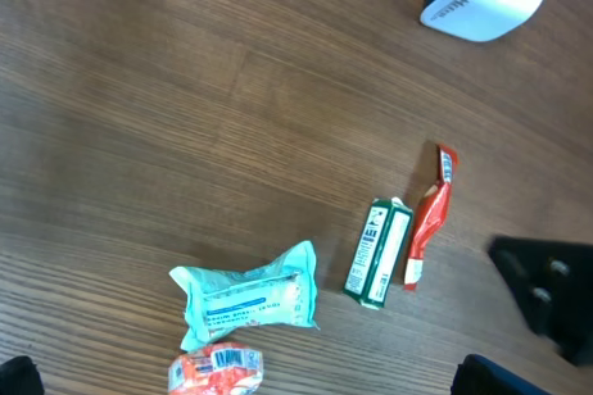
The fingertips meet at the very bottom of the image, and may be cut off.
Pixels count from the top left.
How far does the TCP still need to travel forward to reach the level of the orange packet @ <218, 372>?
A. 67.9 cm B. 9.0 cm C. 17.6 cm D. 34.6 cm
C
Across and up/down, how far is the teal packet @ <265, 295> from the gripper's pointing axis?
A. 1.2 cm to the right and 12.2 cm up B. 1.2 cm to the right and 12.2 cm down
B
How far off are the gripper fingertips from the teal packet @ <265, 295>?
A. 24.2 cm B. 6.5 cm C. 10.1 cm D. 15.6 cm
A
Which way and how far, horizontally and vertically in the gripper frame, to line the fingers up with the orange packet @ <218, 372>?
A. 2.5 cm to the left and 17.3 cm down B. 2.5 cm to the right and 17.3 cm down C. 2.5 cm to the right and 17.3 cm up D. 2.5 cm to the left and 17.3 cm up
A
